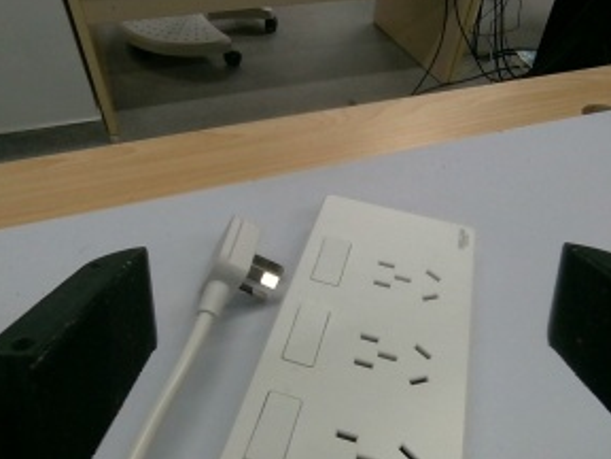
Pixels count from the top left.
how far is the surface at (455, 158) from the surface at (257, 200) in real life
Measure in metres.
0.149 m
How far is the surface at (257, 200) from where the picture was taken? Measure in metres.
0.295 m
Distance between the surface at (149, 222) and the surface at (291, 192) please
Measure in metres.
0.091 m
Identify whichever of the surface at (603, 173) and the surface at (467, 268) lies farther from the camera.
The surface at (603, 173)
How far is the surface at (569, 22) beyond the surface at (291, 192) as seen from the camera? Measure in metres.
0.969 m
